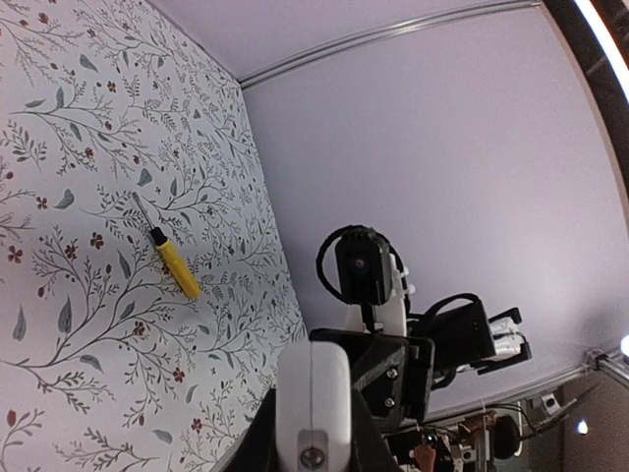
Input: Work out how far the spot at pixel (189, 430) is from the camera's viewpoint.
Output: 0.307 m
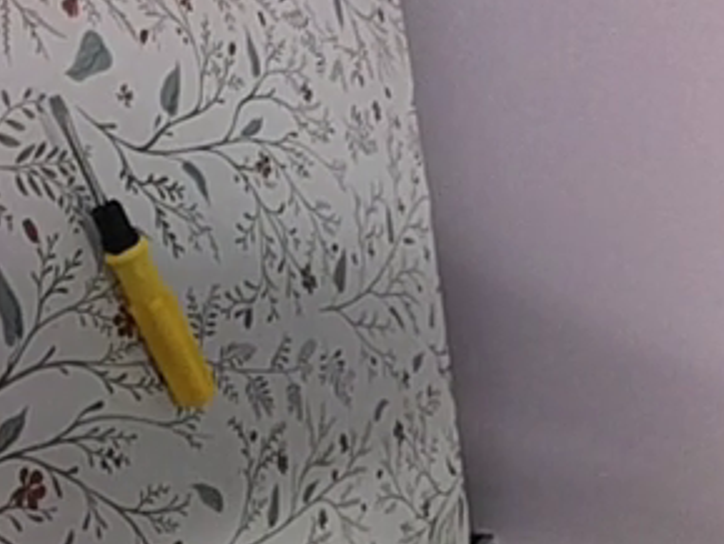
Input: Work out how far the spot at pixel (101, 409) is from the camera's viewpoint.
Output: 0.322 m
